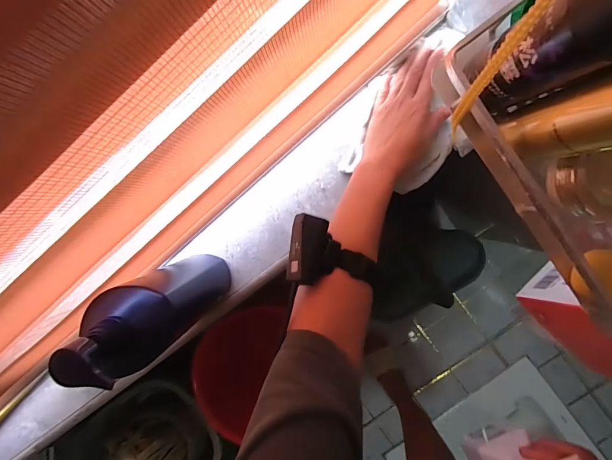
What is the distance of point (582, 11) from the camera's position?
0.573 ft

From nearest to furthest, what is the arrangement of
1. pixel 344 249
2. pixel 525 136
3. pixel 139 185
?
pixel 139 185 → pixel 525 136 → pixel 344 249

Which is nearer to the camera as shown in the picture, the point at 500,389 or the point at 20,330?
the point at 20,330

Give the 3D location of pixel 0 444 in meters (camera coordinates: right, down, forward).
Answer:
(-0.512, 0.359, 0.605)

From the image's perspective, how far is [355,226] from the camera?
38.9cm

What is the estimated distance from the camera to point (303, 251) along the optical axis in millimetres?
354

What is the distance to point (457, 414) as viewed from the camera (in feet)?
3.884

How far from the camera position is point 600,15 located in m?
0.170

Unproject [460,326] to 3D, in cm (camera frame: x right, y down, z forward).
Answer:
(50.3, 31.5, 117.7)

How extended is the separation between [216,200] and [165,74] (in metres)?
0.243

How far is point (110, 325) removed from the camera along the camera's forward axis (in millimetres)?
327

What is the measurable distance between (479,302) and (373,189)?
3.067 feet

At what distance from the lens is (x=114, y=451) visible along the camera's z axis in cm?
84.4

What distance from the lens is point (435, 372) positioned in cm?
118.1

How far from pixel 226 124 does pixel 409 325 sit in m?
1.063

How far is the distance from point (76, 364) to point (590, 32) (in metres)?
0.386

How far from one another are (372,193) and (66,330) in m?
0.399

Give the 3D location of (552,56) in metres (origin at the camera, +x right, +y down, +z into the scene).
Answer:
(0.136, -0.095, 0.200)

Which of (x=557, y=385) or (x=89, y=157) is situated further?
(x=557, y=385)

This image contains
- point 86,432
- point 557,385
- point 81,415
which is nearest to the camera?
point 81,415

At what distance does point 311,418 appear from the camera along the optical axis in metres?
0.284

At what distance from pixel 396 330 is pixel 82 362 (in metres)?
1.015

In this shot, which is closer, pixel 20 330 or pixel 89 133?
pixel 89 133
